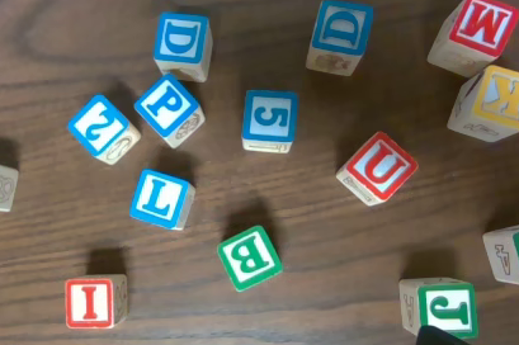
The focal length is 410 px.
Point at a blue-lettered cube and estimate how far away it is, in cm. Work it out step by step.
Location: (166, 105)
Edges: (153, 127), (189, 93)
Size in the image = √((189 - 153)² + (127 - 93)²) = 50 px
Actual size ≈ 3.0 cm
Depth = focal length × actual size / size in the image = 410 × 3.0 / 50 = 24.6 cm
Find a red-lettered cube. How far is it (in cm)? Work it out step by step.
Location: (381, 168)
Edges: (358, 152), (397, 189)
Size in the image = √((397 - 358)² + (189 - 152)²) = 54 px
Actual size ≈ 3.1 cm
Depth = focal length × actual size / size in the image = 410 × 3.1 / 54 = 23.5 cm
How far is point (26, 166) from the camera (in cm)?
29.1
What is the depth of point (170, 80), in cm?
24.9
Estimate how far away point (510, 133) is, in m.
0.23
